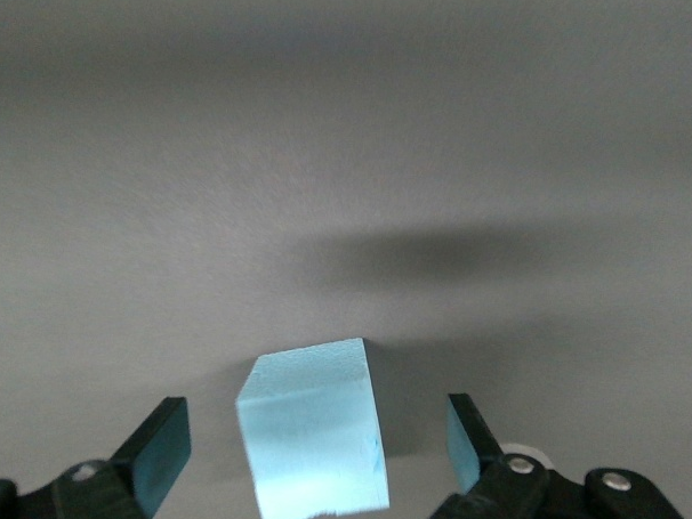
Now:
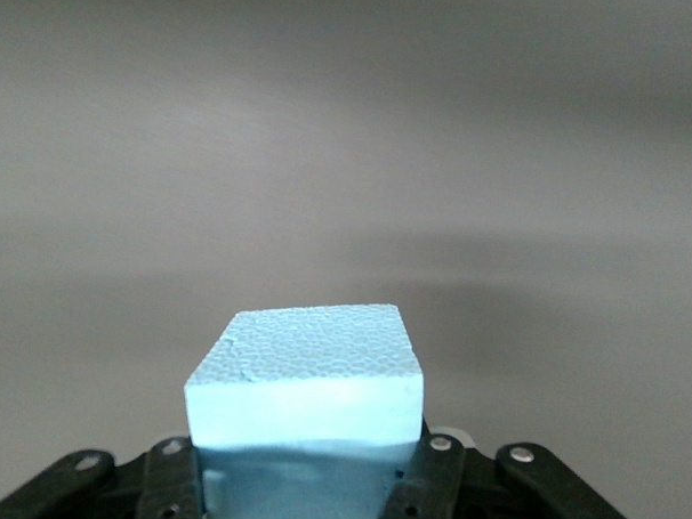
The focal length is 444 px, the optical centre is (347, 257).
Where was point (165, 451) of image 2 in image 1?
on the gripper
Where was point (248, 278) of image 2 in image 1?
[578, 442]
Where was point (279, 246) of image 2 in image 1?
[619, 390]
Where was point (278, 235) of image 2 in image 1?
[616, 375]
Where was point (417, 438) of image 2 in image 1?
on the gripper
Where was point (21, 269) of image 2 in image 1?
[242, 484]
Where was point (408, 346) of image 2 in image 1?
moved
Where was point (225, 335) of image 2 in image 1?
moved
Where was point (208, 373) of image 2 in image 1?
moved
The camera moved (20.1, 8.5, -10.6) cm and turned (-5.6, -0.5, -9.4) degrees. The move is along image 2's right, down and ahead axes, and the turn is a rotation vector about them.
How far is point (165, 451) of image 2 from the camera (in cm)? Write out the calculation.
Match in image 1: it moves with the camera, so can't triangulate
Depth ≈ 11.3 cm
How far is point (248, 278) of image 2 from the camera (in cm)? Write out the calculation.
Match in image 1: (578, 442)
Lens distortion: small
Corrected for the turn = (578, 442) rotated by (5.6, 0.5, 9.4) degrees = (545, 428)
Parallax in x = 545 - 248 = 297 px
Pixels from centre = 545 - 347 = 198 px
Depth = (focal length · move right - pixels from centre · move ahead) / parallax = (444 · 20.1 - 198 · (-10.6)) / 297 = (8924.4 - (-2098.8)) / 297 = 11023.2 / 297 = 37.1 cm
